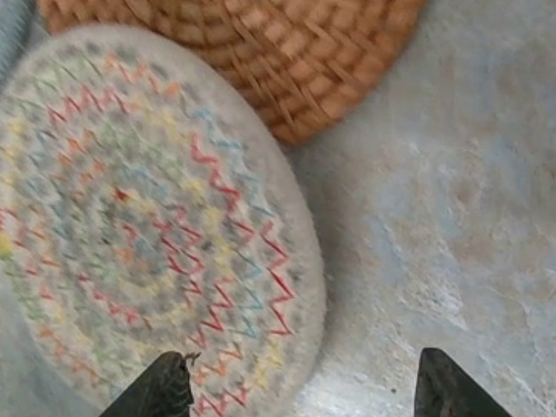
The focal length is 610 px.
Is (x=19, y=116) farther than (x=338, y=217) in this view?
Yes

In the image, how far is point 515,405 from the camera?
12.3cm

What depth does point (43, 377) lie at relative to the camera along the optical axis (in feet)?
0.641

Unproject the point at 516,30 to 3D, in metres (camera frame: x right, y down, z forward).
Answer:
(0.043, -0.032, 0.106)

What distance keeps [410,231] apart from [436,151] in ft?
0.058

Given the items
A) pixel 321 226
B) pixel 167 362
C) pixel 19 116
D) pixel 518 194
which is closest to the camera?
pixel 167 362

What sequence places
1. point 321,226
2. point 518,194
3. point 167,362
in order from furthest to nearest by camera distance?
point 321,226 > point 518,194 > point 167,362

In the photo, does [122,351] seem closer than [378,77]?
No

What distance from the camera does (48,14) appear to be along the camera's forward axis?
15.4cm

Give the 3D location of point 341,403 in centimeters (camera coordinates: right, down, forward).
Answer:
(1.5, 4.5, 14.4)

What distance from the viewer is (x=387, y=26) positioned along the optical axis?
112 mm

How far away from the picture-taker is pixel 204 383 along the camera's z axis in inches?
6.01

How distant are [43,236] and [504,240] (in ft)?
0.391

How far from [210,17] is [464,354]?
0.295ft

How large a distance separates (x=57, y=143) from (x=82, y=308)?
4.6 cm

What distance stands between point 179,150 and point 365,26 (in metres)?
0.049

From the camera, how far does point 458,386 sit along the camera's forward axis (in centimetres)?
7.9

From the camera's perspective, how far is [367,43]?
114 millimetres

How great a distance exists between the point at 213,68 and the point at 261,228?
0.124 ft

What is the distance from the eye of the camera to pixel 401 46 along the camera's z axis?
4.49 inches

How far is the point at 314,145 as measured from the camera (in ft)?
0.428

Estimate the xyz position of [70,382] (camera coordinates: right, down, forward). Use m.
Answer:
(-0.059, 0.049, 0.175)

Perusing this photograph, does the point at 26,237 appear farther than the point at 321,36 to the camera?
Yes
